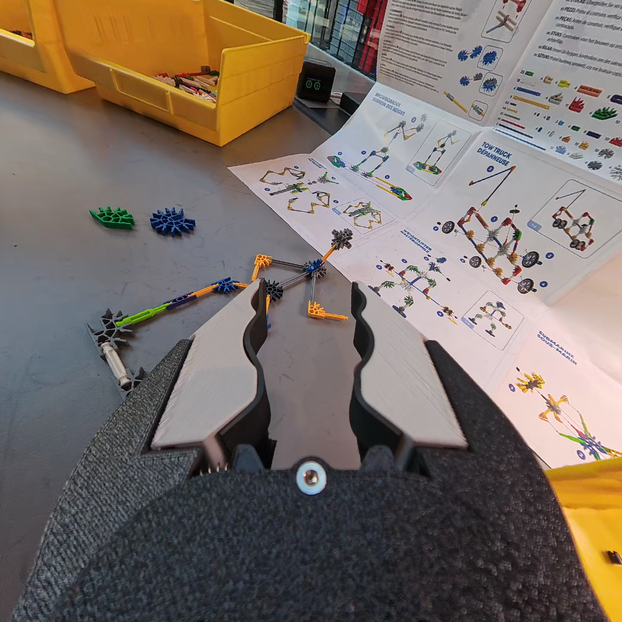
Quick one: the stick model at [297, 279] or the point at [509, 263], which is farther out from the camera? the point at [509, 263]
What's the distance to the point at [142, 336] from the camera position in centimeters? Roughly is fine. ~18 cm
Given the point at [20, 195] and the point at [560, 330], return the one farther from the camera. the point at [560, 330]
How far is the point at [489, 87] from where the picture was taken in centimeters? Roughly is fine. ~29 cm
